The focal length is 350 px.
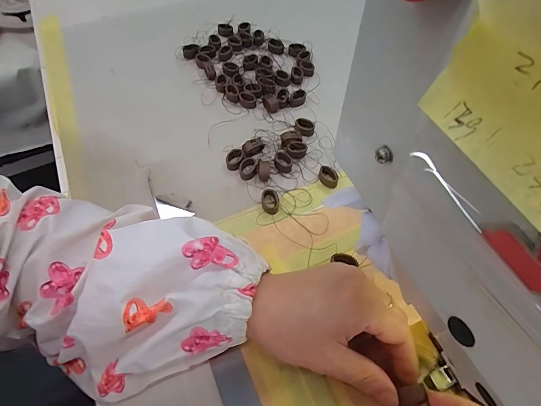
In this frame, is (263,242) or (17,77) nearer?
(263,242)

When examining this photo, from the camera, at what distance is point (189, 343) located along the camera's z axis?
0.21 metres

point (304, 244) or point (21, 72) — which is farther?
point (21, 72)

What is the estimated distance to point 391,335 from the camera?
0.21 meters

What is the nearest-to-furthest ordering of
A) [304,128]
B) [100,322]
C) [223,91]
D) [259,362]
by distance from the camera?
[100,322] → [259,362] → [304,128] → [223,91]

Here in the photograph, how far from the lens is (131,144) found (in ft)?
1.55

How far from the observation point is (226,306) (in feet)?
0.67

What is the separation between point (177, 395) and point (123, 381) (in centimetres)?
3.6

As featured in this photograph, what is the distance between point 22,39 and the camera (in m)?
0.61

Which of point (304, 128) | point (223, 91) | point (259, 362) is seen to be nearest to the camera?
point (259, 362)

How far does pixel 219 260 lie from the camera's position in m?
0.22

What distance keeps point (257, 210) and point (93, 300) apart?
149mm

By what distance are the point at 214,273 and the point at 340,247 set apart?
4.50 inches

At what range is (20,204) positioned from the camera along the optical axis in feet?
0.76

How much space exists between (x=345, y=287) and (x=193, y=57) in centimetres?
34.3

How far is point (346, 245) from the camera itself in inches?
11.20

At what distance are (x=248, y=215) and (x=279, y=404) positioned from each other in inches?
5.68

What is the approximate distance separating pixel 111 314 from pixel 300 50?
36.1cm

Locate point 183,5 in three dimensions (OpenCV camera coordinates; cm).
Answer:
(-12.3, -28.0, 50.0)

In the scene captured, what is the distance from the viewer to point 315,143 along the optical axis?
1.156 ft

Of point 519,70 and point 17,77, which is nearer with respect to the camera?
point 519,70

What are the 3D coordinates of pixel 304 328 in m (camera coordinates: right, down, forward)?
(0.020, 0.075, 0.211)

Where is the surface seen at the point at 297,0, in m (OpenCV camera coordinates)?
(0.047, -0.346, 0.603)
